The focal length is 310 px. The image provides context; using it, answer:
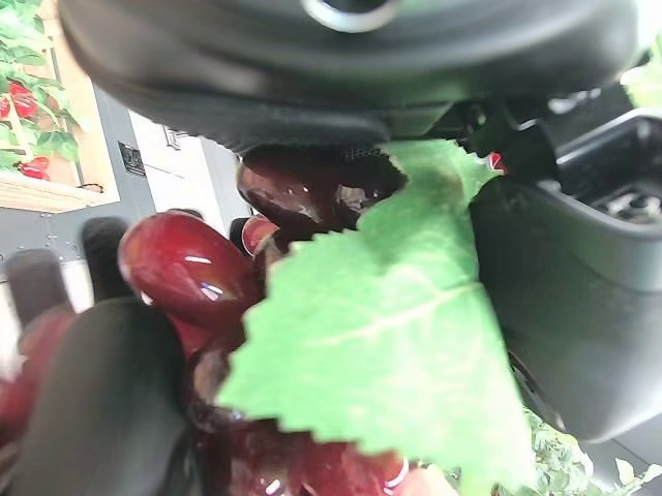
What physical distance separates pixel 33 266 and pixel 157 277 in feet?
0.213

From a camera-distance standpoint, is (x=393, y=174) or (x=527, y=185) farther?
(x=393, y=174)

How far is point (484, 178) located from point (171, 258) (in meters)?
0.070

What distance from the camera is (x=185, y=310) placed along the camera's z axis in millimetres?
70

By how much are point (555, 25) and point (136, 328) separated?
0.085 m

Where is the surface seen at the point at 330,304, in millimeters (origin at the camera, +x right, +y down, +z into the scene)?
(-3, 9, 59)

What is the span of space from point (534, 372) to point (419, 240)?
0.035 metres

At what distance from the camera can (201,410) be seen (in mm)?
62

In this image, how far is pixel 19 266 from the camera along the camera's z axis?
3.89 inches

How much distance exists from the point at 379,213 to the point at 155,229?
5.3 cm

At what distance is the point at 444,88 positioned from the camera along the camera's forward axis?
0.049 metres

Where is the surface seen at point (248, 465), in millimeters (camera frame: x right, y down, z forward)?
(-21, 44, 67)

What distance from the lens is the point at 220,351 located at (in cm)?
6.5

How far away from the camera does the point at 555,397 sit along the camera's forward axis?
0.062 metres

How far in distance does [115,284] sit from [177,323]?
51mm

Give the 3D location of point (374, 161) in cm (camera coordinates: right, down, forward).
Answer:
(0.6, -2.2, 7.2)

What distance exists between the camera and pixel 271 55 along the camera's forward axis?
0.141 feet

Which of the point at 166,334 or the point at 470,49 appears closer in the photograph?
the point at 470,49

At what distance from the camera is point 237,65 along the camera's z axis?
0.044 m

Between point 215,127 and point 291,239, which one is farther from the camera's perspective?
point 291,239

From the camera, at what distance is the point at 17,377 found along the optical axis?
0.083 m
